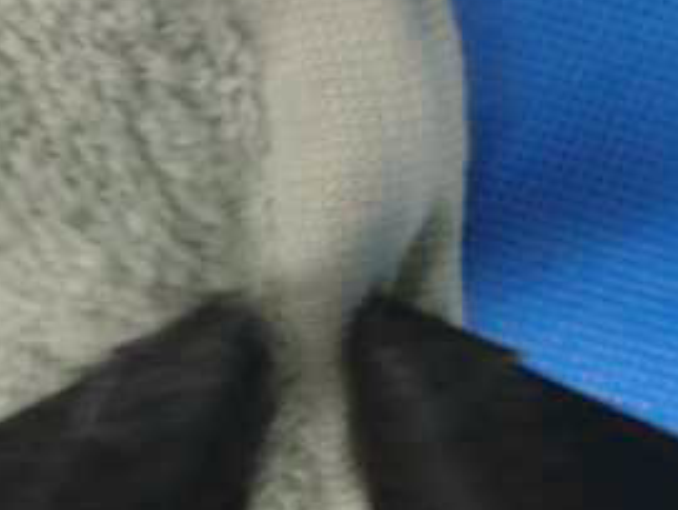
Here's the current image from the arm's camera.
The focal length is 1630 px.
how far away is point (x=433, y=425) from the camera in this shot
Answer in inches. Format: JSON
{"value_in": 4.4}

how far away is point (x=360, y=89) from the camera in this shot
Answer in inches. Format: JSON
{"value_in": 5.3}

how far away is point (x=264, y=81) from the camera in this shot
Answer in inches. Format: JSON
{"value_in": 5.3}

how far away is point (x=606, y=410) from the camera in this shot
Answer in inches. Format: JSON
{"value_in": 4.5}

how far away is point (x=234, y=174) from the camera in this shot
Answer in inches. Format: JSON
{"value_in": 5.4}

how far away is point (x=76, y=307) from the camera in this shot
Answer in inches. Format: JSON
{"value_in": 5.5}

